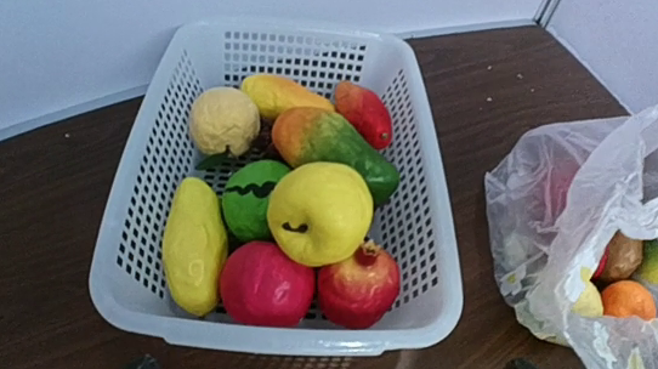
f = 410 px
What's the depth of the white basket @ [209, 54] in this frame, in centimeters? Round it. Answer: 45
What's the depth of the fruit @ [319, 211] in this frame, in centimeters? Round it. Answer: 27
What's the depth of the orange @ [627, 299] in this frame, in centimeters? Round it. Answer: 34
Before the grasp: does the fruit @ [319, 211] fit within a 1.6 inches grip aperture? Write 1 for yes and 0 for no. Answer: 0
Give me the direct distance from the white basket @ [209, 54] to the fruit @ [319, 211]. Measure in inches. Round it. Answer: 11
